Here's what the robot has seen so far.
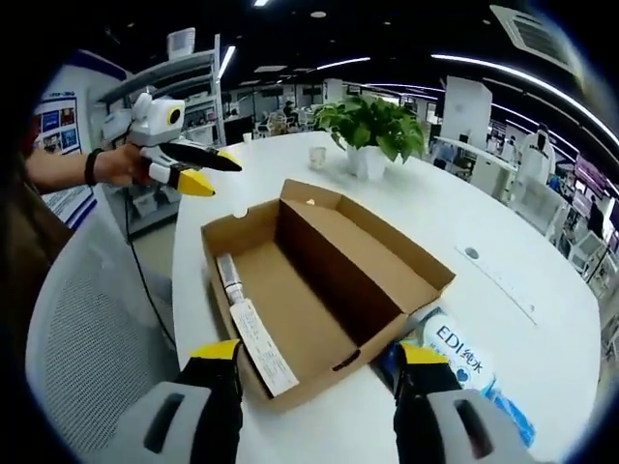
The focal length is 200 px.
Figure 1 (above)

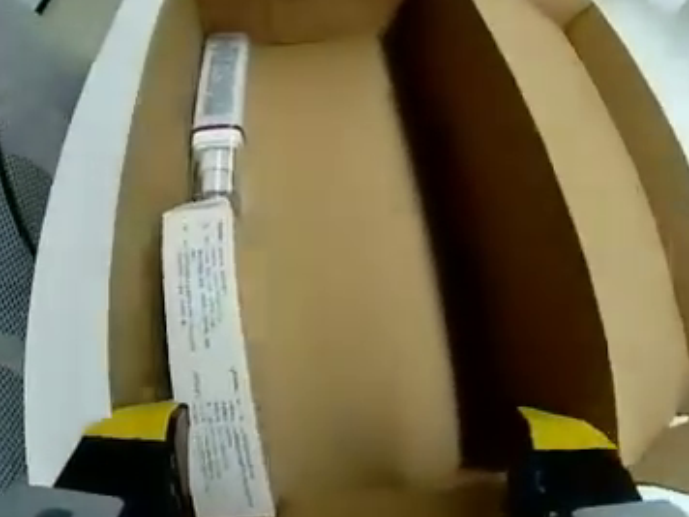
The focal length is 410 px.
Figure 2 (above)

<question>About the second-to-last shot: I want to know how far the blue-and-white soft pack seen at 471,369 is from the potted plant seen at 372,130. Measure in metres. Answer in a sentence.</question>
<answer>Measured in 3D, the distance from the blue-and-white soft pack seen at 471,369 to the potted plant seen at 372,130 is 0.627 m.</answer>
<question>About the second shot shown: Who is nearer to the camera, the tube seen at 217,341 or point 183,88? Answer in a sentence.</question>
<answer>For the tube seen at 217,341 versus point 183,88, closer to the camera is the tube seen at 217,341.</answer>
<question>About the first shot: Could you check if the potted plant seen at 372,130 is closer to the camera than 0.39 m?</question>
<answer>no</answer>
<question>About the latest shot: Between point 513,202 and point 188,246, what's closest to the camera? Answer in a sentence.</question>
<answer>Of point 188,246 and point 513,202, the one nearer the lens is point 188,246.</answer>
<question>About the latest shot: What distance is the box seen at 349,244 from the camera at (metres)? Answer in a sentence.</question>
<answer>The box seen at 349,244 lies at roughly 0.212 m from the camera.</answer>
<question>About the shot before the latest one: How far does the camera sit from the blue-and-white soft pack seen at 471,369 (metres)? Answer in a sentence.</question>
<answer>Seen from the camera, the blue-and-white soft pack seen at 471,369 lies at a depth of 0.141 m.</answer>
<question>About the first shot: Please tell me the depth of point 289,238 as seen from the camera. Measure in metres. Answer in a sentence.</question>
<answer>As far as I can tell, point 289,238 is 0.362 m from the camera.</answer>
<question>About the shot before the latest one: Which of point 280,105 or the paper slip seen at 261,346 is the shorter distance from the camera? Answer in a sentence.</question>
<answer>Between point 280,105 and the paper slip seen at 261,346, the one closer to the camera is the paper slip seen at 261,346.</answer>
